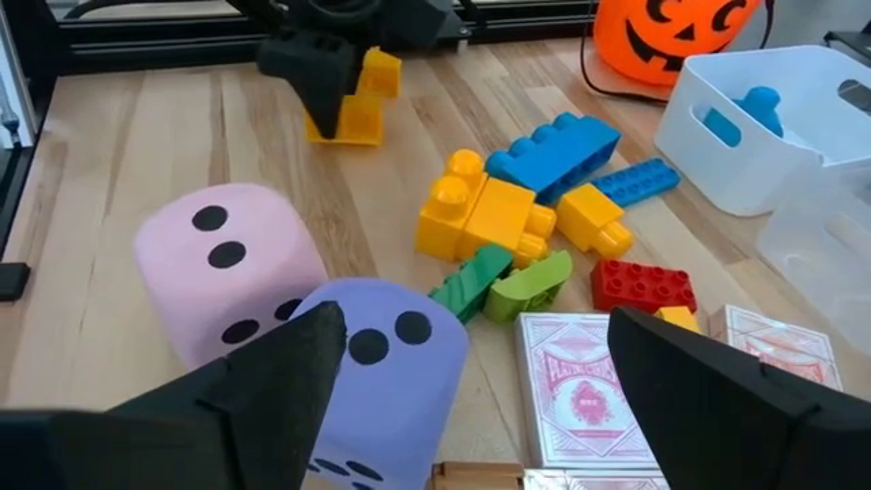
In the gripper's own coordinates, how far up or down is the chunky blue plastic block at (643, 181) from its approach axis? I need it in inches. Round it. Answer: Down: 1 inch
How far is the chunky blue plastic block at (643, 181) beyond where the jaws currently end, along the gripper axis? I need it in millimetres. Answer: ~286 millimetres
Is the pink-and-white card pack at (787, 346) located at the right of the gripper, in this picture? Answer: Yes
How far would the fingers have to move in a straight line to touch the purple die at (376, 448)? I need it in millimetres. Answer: ~88 millimetres
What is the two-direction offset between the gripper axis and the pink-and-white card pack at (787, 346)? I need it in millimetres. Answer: Right: 216 millimetres, down: 103 millimetres
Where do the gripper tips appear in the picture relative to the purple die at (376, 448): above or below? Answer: Above
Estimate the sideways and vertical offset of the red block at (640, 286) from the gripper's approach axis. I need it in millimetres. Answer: Right: 128 millimetres, down: 75 millimetres
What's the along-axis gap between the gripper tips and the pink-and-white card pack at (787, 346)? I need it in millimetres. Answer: ~147 millimetres
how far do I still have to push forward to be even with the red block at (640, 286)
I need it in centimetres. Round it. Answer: ~18 centimetres
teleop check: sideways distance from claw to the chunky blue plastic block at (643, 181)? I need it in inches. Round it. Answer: Right: 7 inches
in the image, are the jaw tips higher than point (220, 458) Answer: Yes
